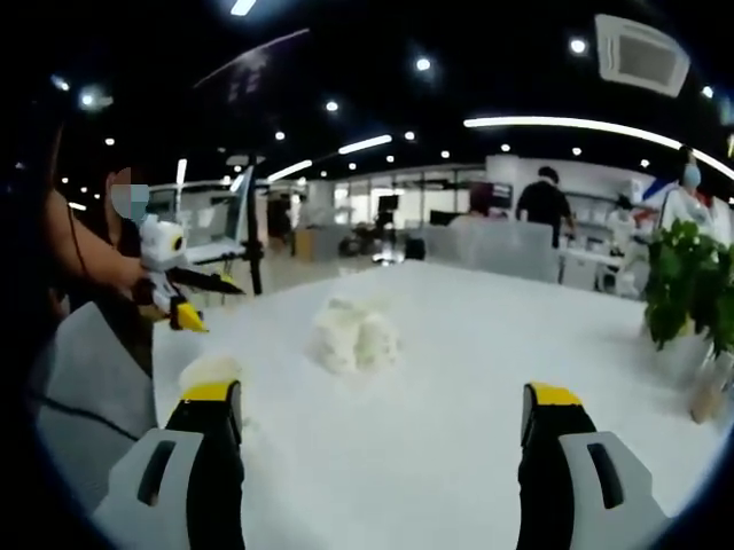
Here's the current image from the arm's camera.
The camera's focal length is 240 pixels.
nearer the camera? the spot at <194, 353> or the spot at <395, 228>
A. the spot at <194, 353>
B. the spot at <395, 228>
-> A
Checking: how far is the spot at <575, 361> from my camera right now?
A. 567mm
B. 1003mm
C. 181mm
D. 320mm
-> D
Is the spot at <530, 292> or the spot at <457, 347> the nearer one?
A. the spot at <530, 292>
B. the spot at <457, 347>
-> B
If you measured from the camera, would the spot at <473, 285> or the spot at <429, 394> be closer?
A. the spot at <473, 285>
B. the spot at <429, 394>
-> B
